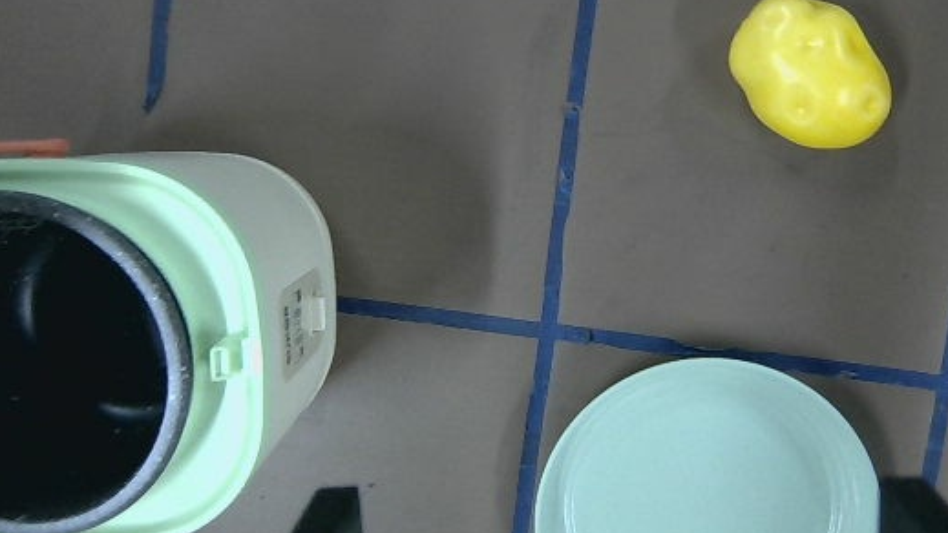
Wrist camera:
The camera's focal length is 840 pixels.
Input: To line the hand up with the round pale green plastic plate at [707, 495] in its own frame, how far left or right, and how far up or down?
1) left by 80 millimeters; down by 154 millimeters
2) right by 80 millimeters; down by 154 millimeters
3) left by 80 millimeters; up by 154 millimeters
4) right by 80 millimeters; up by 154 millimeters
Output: 2
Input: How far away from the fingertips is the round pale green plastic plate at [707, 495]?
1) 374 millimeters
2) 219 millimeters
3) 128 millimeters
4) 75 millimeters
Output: 1
